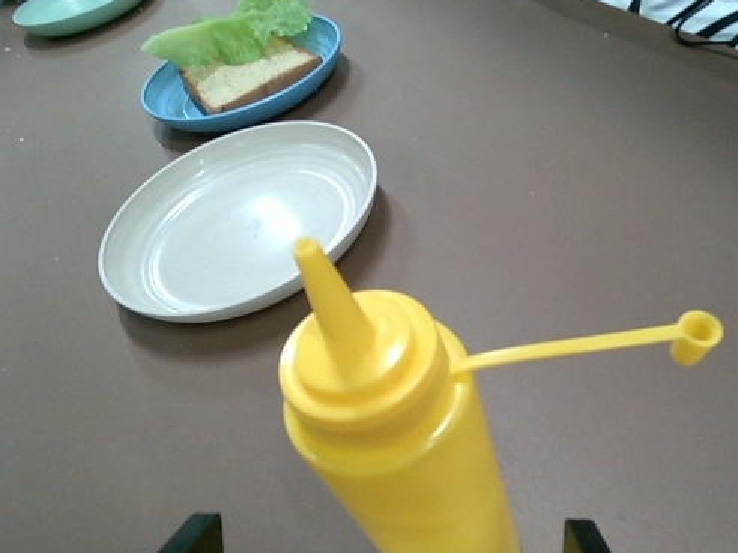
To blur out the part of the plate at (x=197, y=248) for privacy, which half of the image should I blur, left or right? left
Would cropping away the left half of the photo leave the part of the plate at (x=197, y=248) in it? no
